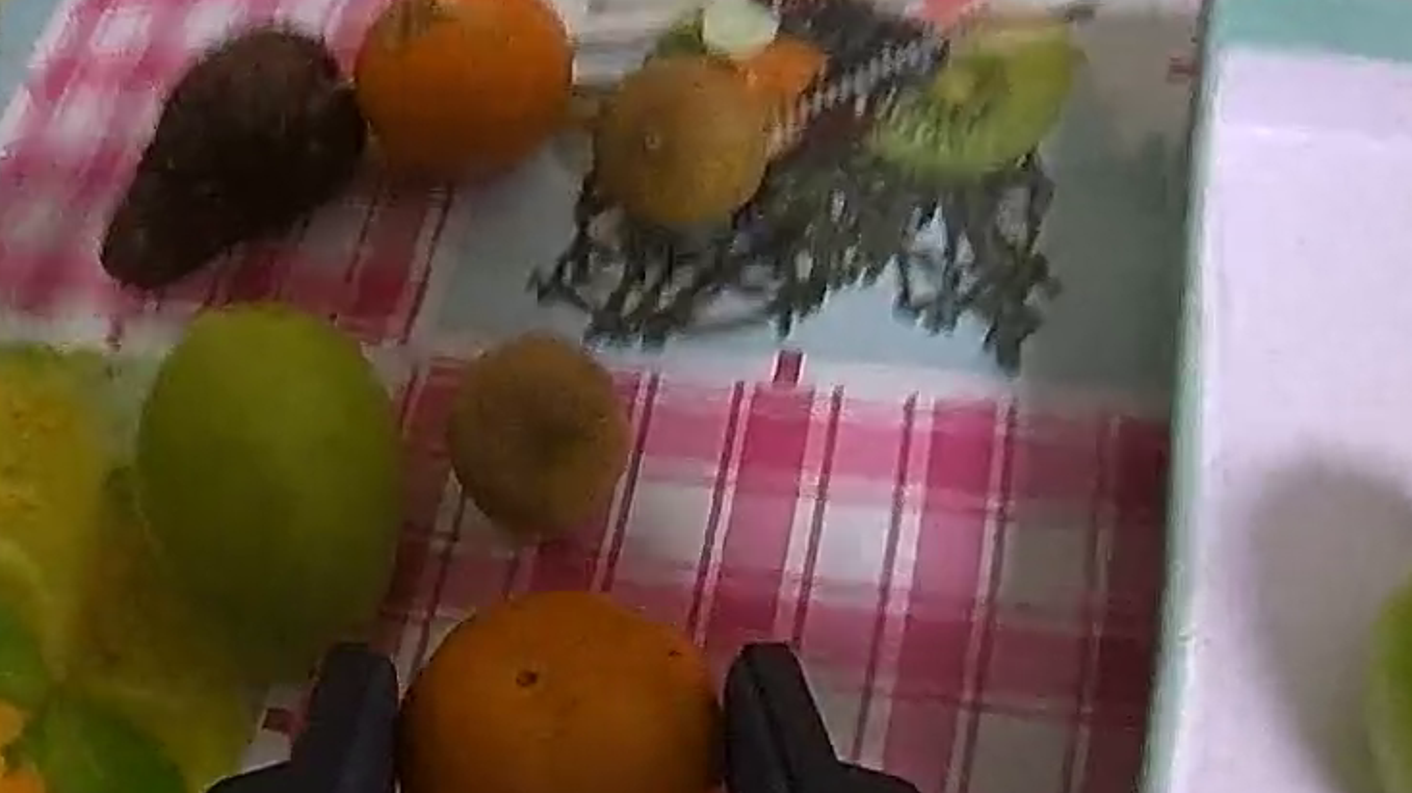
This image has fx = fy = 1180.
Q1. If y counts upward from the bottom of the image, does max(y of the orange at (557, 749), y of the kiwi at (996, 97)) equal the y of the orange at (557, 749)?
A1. no

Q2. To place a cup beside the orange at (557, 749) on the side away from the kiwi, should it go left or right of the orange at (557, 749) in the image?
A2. left

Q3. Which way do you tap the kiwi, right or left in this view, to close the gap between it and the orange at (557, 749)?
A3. left

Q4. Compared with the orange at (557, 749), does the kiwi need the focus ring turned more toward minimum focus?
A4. no

